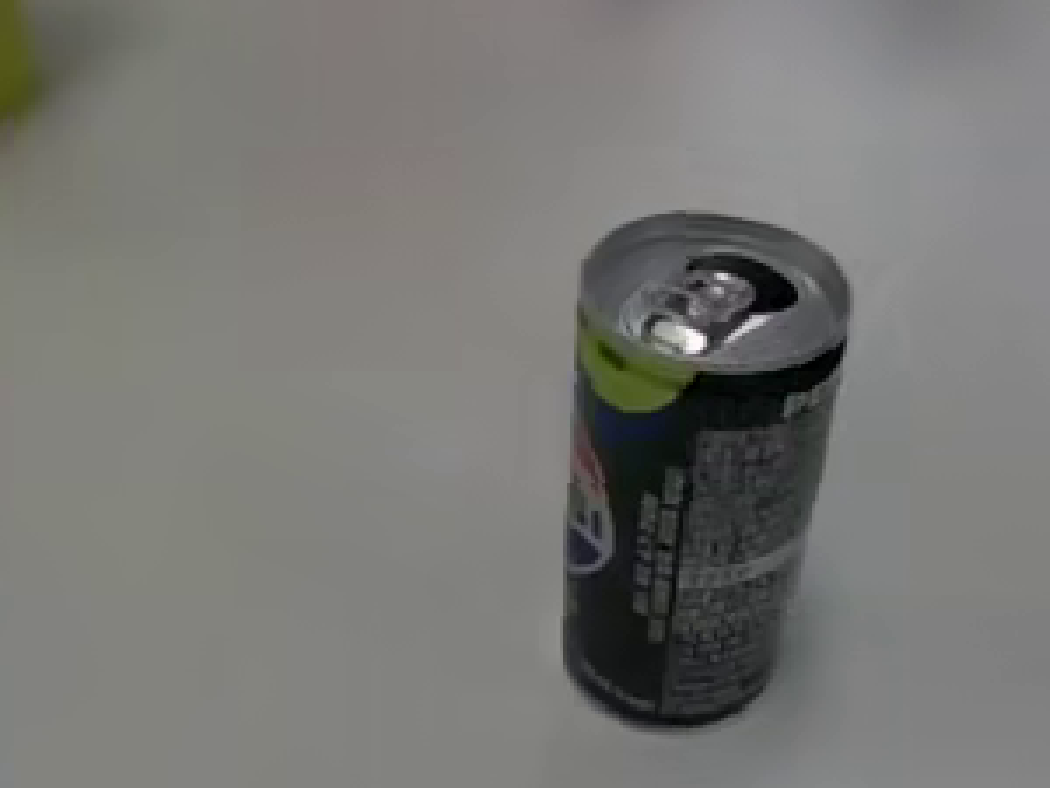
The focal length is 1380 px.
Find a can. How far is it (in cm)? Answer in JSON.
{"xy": [701, 411], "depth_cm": 25.1}
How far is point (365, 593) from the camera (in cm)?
34.0
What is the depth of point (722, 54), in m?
0.57
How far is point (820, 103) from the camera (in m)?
0.55
